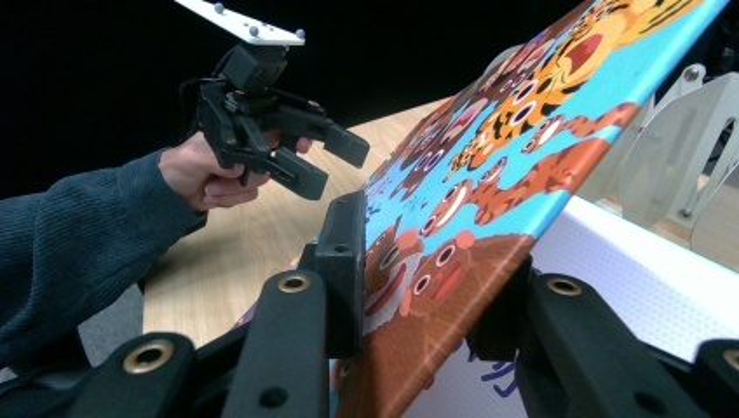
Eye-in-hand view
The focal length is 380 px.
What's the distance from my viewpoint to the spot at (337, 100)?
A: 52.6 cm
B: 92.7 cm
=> B
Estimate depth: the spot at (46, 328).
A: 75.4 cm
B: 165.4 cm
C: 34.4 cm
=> C
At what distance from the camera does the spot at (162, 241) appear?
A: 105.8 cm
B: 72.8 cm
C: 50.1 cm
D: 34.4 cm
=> D
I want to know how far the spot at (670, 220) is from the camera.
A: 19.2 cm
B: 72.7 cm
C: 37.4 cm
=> C
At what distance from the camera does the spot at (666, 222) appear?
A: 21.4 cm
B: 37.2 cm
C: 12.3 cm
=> B
